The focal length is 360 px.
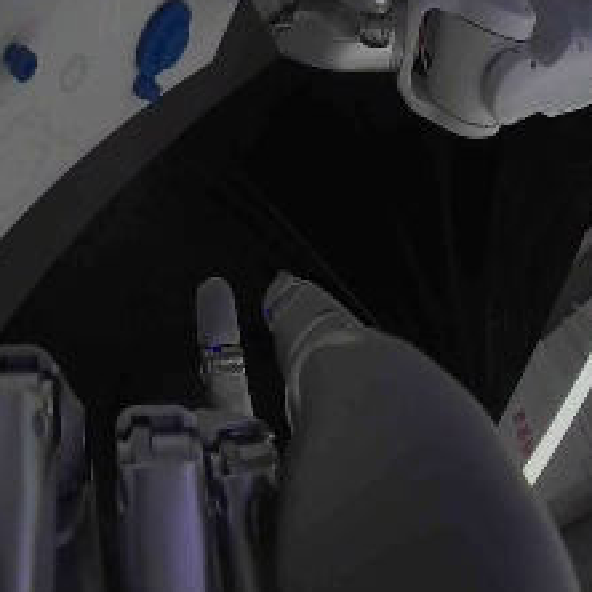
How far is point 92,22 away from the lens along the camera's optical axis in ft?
0.63

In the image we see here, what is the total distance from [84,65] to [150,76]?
3.34 inches

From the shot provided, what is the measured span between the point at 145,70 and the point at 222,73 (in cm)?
26.6

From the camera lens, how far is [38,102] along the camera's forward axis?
19.1cm

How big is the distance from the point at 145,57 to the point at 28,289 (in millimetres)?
224

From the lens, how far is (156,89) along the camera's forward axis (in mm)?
309

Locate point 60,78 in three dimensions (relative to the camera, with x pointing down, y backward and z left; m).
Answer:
(-0.121, -0.198, 0.154)

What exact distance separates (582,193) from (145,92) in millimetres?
1336

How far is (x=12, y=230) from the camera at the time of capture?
0.24 meters

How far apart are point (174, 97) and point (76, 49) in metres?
0.24

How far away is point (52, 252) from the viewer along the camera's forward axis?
341 mm

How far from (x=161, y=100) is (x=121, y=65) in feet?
0.43

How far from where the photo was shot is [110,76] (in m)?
0.26

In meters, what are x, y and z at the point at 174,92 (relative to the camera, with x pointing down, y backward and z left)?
(-0.204, -0.412, 0.147)

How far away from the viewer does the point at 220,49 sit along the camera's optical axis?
1.458 ft

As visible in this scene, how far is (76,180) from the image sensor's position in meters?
0.31

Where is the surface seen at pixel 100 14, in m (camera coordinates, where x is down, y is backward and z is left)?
(-0.152, -0.195, 0.125)

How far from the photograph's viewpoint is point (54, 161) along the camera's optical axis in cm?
25.0
